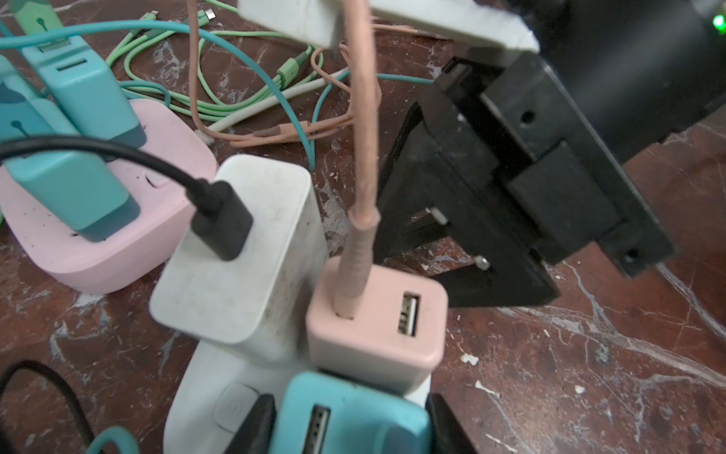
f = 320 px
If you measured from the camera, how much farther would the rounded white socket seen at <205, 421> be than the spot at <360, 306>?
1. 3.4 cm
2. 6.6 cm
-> 1.
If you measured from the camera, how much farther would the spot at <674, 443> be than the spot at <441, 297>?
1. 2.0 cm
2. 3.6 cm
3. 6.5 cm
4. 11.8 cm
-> 3.
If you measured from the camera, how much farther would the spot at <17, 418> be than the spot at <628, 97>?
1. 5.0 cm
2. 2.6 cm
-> 1.
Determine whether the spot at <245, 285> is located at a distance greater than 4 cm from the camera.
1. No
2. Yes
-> 2.
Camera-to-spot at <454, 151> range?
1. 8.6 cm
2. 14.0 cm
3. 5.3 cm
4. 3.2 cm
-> 1.
